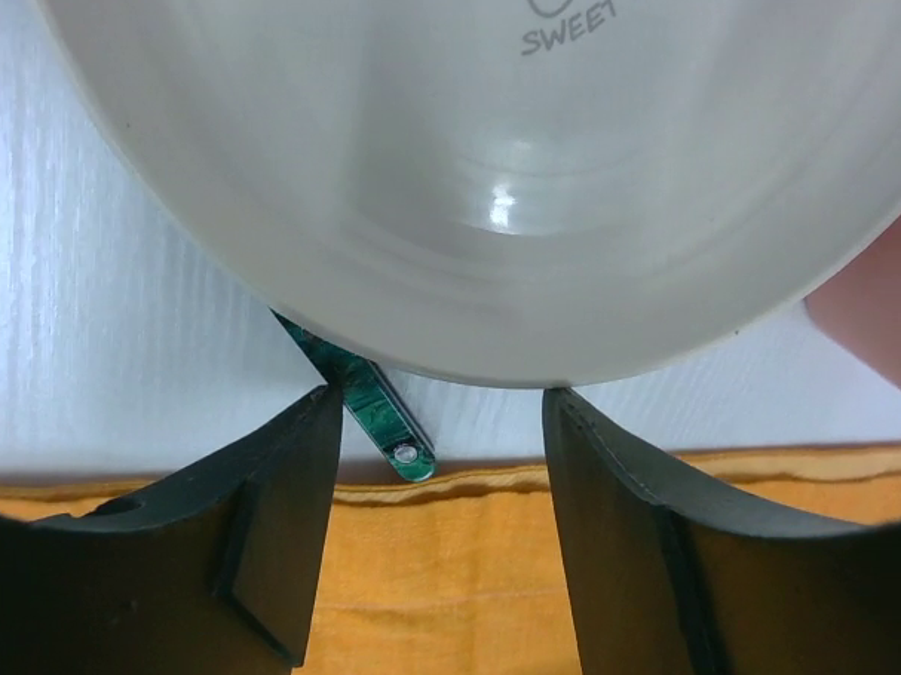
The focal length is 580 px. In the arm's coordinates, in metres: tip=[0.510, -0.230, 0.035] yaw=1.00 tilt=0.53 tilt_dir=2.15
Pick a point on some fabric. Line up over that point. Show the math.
Fabric: pixel (444, 574)
Spot straight below the gripper: (431, 378)
Gap right in the picture ≈ 0.003 m
Gap up in the picture ≈ -0.074 m
Picture right, in the arm's axes = (cos(yaw), sin(yaw)) = (cos(1.00), sin(1.00)) = (0.540, 0.841)
Picture up, in the arm's axes = (-sin(yaw), cos(yaw)) = (-0.841, 0.540)
Move = gap right × picture right + gap up × picture up = 0.003 × (0.540, 0.841) + (-0.074) × (-0.841, 0.540) = (0.064, -0.037) m
Target = tip + move = (0.510, -0.230) + (0.064, -0.037) = (0.574, -0.267) m
Distance to move = √(0.064² + (-0.037)²) = 0.074 m
Already lined up (within 0.02 m)? 0.074 ≥ 0.02, so no
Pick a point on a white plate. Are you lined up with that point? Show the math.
White plate: pixel (474, 208)
Spot straight below the gripper: (431, 378)
Gap right in the picture ≈ 0.010 m
Gap up in the picture ≈ 0.047 m
Picture right, in the arm's axes = (cos(yaw), sin(yaw)) = (cos(1.00), sin(1.00)) = (0.540, 0.841)
Picture up, in the arm's axes = (-sin(yaw), cos(yaw)) = (-0.841, 0.540)
Move = gap right × picture right + gap up × picture up = 0.010 × (0.540, 0.841) + 0.047 × (-0.841, 0.540) = (-0.034, 0.034) m
Target = tip + move = (0.510, -0.230) + (-0.034, 0.034) = (0.476, -0.196) m
Distance to move = √((-0.034)² + 0.034²) = 0.048 m
Lined up (within 0.02 m)? 0.048 ≥ 0.02, so no
